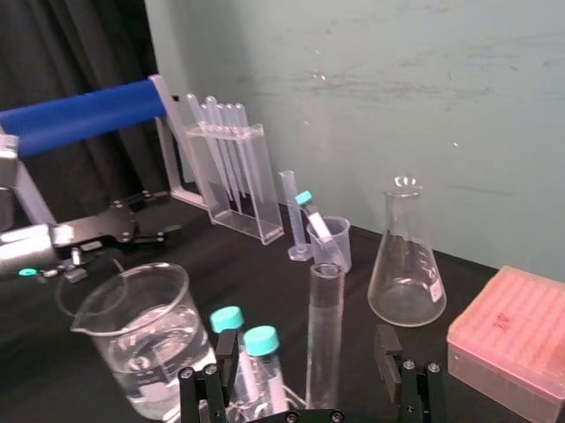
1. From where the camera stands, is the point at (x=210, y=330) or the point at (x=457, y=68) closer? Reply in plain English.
The point at (x=210, y=330) sits closer.
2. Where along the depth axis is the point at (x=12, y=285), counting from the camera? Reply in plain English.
I'd say 61.3 cm.
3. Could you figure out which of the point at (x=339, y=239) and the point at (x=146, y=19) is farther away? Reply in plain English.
I think the point at (x=146, y=19).
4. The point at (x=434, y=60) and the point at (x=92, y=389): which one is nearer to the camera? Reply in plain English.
Closer: the point at (x=92, y=389)
